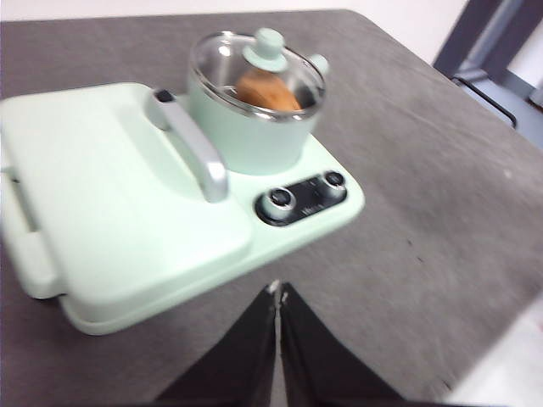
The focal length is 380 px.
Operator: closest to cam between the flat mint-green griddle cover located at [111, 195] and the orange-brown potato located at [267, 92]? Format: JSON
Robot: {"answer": "flat mint-green griddle cover"}
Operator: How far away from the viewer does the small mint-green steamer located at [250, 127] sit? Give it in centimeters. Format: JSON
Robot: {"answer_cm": 39.8}
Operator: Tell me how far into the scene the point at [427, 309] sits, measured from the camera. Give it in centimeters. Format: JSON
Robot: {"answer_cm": 46.7}
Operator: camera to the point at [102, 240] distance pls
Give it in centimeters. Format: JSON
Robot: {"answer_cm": 31.2}
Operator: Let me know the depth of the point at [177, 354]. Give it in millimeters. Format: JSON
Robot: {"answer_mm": 357}
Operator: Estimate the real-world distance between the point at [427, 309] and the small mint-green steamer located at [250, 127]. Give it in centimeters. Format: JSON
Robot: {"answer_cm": 30.2}
